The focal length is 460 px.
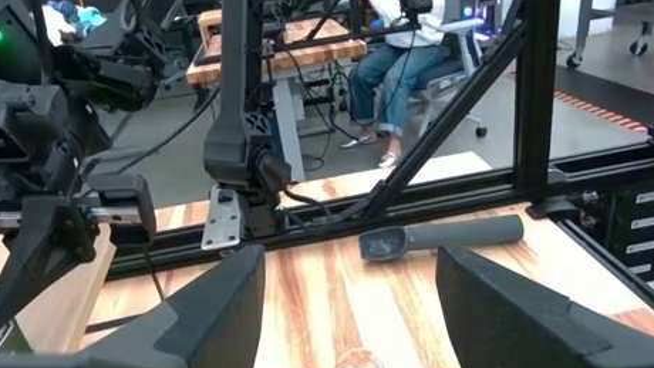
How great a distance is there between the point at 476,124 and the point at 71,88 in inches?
105.55

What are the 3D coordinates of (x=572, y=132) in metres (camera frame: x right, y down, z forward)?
(1.329, -0.277, 2.520)

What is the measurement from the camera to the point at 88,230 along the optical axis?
0.982 ft

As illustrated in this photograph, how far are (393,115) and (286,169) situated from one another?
2169mm

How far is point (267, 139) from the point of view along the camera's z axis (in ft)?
1.873

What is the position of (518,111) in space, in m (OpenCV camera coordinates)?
(0.240, -0.091, 0.585)

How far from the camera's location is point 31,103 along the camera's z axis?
0.883 ft

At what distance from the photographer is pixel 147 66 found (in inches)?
16.00

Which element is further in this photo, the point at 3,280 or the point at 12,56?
the point at 12,56

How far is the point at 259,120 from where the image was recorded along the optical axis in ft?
1.843

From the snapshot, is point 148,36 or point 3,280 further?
point 148,36

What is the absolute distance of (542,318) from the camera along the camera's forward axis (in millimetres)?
69

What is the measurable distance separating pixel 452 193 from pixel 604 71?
337.4 cm

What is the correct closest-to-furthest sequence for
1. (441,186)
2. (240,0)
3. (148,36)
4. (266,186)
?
(148,36) → (240,0) → (266,186) → (441,186)

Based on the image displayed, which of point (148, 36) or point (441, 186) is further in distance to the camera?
point (441, 186)

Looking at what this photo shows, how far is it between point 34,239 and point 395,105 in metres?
2.505

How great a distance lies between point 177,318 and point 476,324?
55mm

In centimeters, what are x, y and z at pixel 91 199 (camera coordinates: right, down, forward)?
(-15.4, 1.0, 29.6)

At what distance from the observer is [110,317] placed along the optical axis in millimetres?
538

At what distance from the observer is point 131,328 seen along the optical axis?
0.065 metres

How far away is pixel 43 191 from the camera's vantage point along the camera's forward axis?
28.9cm

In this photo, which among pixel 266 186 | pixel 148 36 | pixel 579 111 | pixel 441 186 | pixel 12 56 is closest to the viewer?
pixel 12 56

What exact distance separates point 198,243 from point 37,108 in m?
0.382
